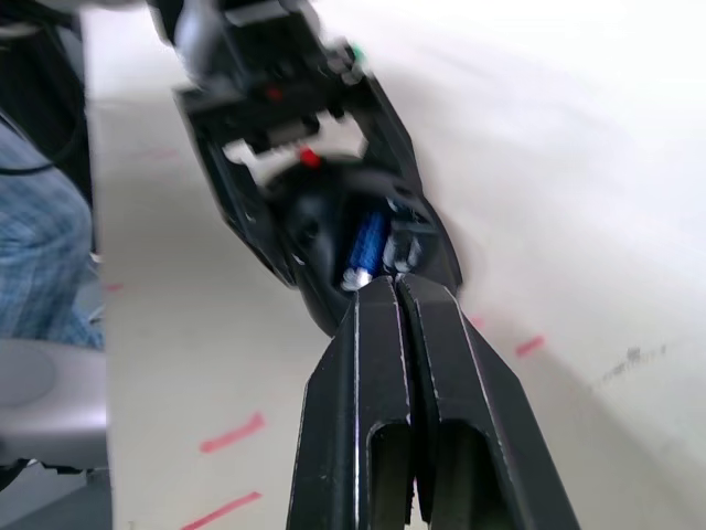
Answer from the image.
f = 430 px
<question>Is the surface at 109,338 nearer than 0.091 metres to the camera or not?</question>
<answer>No</answer>
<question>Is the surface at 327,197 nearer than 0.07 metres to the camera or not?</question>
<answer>No</answer>
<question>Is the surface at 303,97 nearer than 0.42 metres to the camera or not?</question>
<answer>Yes</answer>
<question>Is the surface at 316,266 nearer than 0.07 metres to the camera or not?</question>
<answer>No</answer>
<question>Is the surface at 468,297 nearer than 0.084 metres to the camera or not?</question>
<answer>No</answer>
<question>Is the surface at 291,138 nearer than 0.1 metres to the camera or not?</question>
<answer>No</answer>
